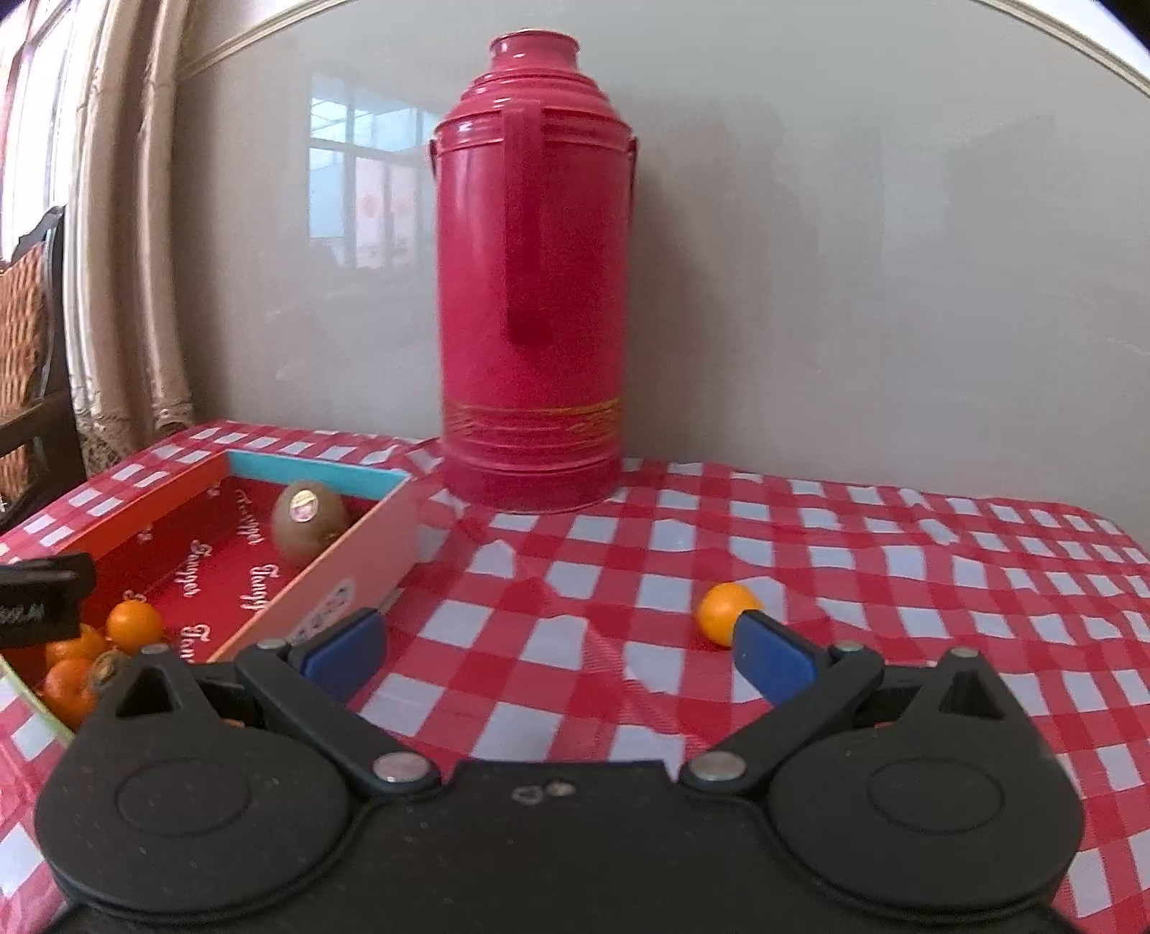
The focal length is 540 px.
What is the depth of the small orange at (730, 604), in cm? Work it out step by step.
Real span ~ 3.3 cm
Edges: (705, 635), (745, 586)
Apparent span = sqrt((745 - 705)**2 + (635 - 586)**2) = 63 px
Depth = focal length * real span / apparent span = 540 * 3.3 / 63 = 28.3 cm
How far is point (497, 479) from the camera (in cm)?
40.0
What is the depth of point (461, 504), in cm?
41.4
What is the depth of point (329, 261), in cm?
53.9
